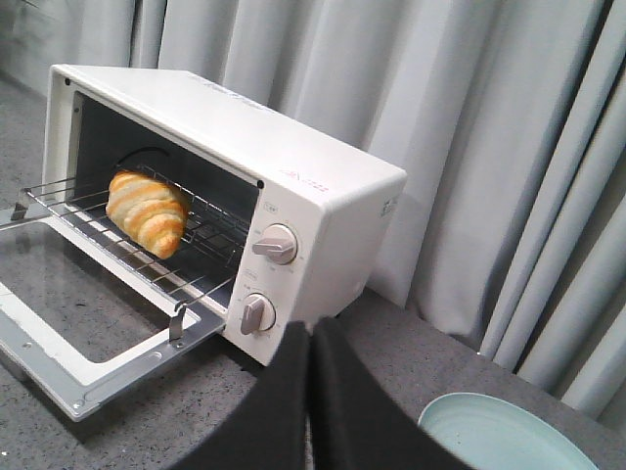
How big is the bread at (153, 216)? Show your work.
Actual size ≈ 8.7 cm
Edges: (109, 197), (183, 229)
Size in the image = √((183 - 109)² + (229 - 197)²) = 81 px
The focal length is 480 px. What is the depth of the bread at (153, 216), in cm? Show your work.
Distance from the camera = focal length · actual size / size in the image = 480 · 8.7 / 81 = 51.6 cm
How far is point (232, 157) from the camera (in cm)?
43.4
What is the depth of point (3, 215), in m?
0.54
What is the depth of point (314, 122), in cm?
71.5
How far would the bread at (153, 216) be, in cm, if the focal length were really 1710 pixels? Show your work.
Distance from the camera = focal length · actual size / size in the image = 1710 · 8.7 / 81 = 183.7 cm
